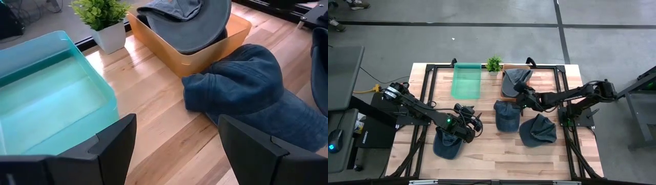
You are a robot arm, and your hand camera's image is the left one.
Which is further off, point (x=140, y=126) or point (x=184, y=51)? point (x=184, y=51)
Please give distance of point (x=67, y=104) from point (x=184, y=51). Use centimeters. 26
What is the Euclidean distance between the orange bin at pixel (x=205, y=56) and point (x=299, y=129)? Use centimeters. 19
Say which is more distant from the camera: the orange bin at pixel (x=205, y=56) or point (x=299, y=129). orange bin at pixel (x=205, y=56)
